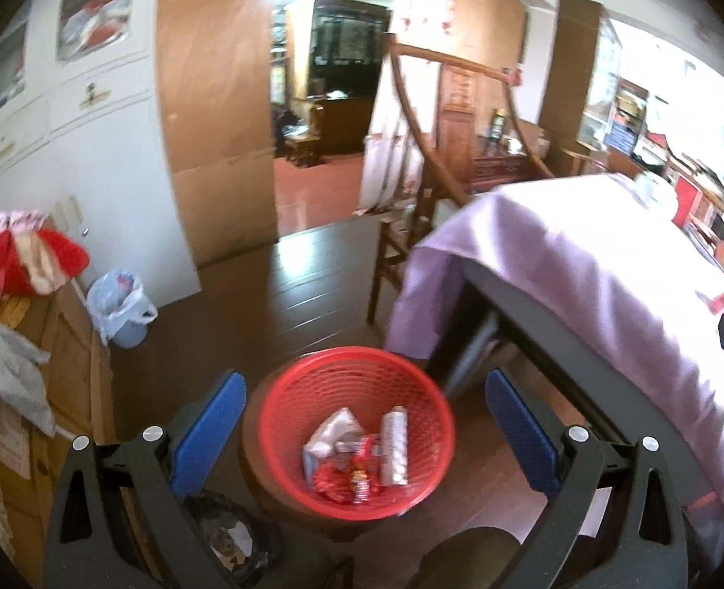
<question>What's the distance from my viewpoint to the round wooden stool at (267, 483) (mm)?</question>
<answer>374 millimetres</answer>
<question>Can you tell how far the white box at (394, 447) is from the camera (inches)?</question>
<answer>13 inches</answer>
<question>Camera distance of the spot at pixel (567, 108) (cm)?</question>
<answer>164 centimetres</answer>
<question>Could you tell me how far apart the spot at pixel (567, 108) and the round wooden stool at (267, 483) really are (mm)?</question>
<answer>2877 millimetres</answer>
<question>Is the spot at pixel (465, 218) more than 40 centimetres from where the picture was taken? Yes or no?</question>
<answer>no</answer>
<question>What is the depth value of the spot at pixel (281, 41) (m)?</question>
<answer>2.79 metres</answer>
